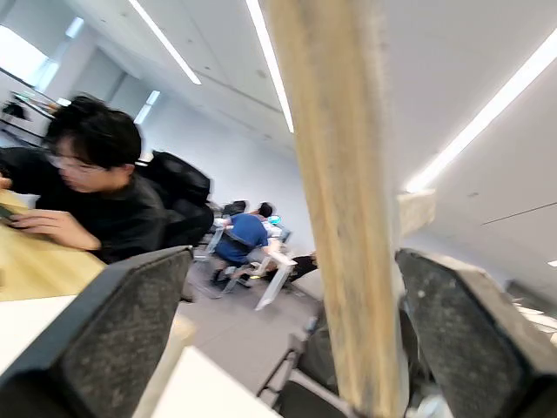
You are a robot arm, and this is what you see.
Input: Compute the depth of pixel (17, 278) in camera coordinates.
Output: Approx. 0.476 m
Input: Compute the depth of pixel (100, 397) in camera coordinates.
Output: Approx. 0.051 m
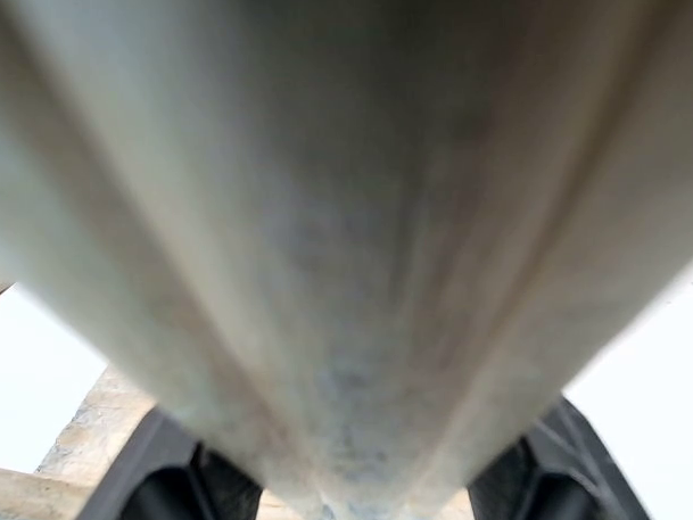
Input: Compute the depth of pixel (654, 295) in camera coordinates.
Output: Approx. 0.054 m
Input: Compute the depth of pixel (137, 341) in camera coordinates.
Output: Approx. 0.060 m
